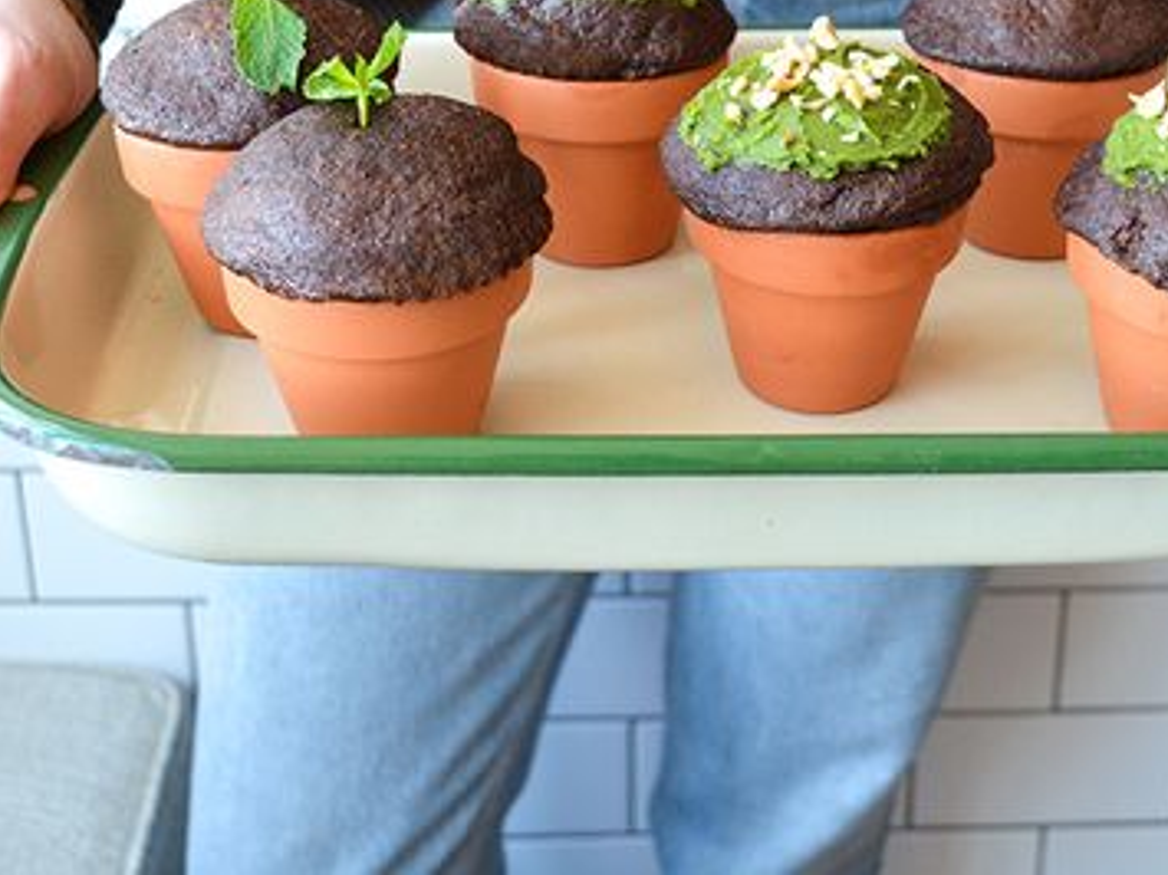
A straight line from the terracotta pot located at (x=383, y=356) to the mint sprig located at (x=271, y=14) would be 9.4 cm long.
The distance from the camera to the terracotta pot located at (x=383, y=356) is 71.3 cm.
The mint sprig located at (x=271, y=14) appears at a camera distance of 74.7 cm.
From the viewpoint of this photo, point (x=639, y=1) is 79.7 cm away.
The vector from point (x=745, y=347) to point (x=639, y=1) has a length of 9.8 cm.
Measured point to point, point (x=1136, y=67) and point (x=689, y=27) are 11.8 cm apart.
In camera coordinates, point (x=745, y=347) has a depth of 76.4 cm.
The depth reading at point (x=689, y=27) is 80.4 cm.
